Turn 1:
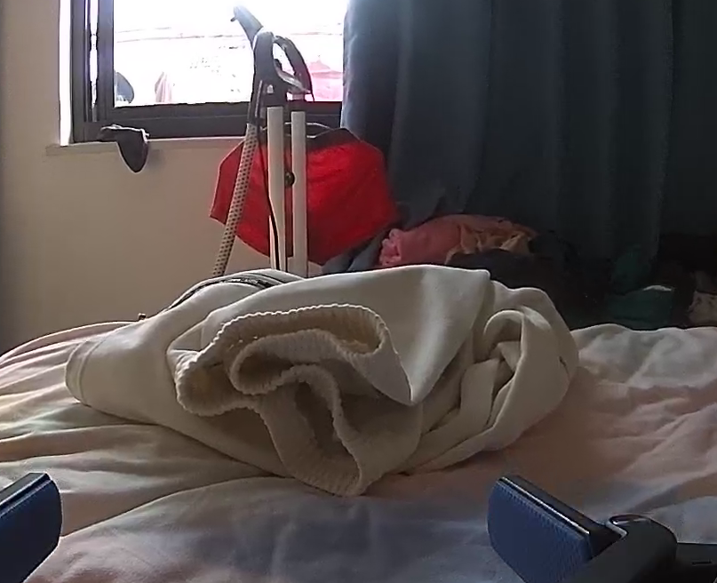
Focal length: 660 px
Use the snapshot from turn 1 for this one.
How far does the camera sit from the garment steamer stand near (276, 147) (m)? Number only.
1.25
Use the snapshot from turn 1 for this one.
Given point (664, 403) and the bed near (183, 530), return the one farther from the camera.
point (664, 403)
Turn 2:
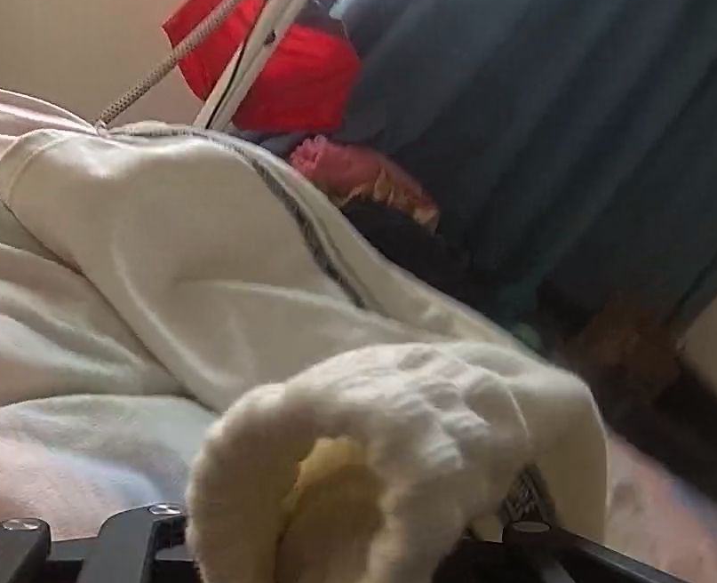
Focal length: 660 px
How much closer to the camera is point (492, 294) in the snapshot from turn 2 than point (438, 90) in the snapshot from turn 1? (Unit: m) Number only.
0.24
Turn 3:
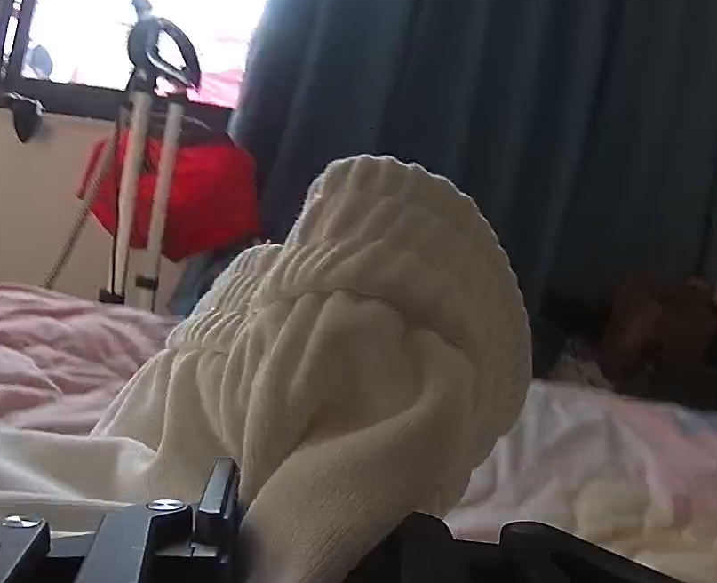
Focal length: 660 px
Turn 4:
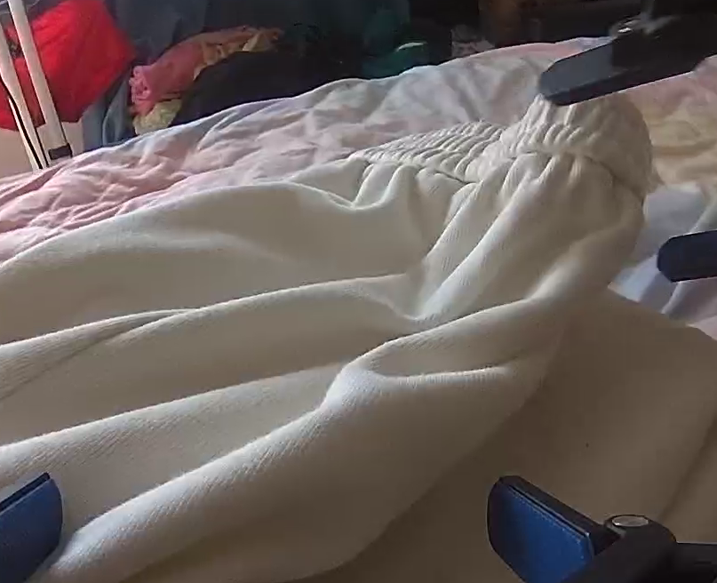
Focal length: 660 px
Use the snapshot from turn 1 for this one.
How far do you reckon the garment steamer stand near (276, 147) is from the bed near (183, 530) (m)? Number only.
0.97
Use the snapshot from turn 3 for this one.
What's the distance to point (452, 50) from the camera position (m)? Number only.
1.71
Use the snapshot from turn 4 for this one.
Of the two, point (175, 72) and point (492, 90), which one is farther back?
point (175, 72)
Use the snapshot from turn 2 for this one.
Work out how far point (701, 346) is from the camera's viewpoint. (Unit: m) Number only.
2.15
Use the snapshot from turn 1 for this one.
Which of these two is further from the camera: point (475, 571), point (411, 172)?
point (411, 172)
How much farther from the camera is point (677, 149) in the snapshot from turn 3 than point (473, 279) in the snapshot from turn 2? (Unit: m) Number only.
0.53
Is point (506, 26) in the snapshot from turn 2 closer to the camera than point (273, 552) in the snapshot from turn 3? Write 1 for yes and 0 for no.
0
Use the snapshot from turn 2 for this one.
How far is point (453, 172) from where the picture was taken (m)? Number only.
1.80
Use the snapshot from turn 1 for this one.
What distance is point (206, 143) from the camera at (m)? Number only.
1.78
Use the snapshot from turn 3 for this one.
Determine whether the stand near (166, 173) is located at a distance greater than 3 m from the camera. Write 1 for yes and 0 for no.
0
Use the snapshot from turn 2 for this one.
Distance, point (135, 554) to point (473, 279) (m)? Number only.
1.28
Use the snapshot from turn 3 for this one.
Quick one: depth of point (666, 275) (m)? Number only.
1.94
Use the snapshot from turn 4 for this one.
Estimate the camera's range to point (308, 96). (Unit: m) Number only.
0.77
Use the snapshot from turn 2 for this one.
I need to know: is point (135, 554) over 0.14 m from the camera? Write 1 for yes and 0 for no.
0
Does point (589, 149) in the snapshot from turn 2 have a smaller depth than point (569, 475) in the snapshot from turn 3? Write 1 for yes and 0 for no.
0
